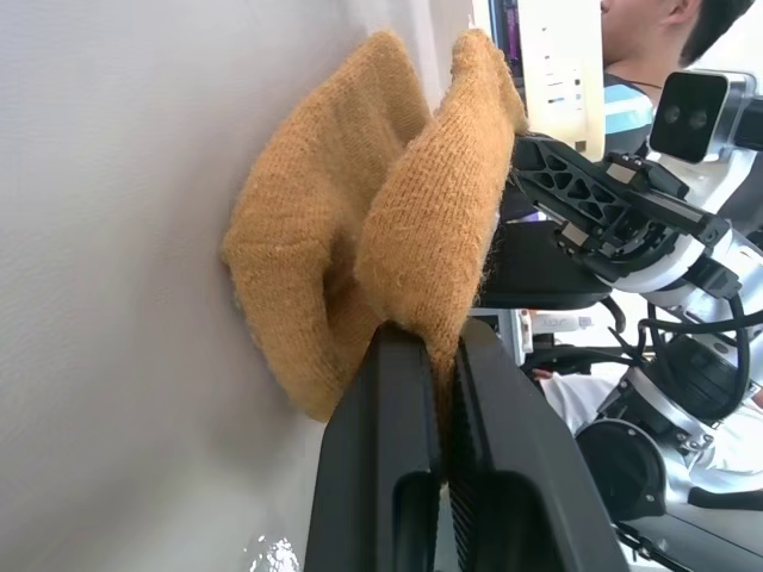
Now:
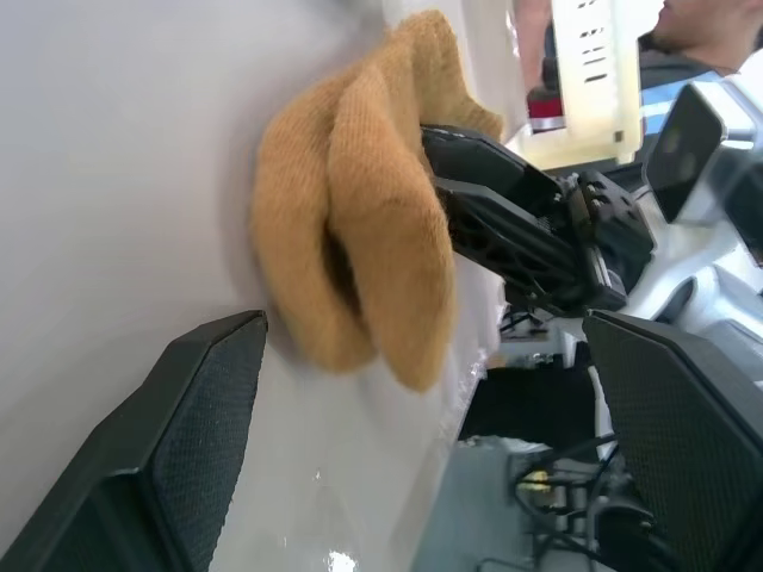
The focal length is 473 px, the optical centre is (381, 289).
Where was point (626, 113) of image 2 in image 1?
[589, 123]
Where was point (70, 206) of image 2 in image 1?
out of view
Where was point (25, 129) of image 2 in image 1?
out of view
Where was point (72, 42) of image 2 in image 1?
out of view
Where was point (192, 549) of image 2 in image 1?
on the gripper
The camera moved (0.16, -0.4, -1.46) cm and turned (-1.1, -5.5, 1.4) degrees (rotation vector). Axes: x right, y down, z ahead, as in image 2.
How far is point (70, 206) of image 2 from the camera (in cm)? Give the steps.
Same point in image 1: out of view, so can't triangulate
Depth by eye ≈ 7.1 cm
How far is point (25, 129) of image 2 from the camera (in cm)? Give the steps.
Same point in image 1: out of view, so can't triangulate
Depth by eye ≈ 6.6 cm
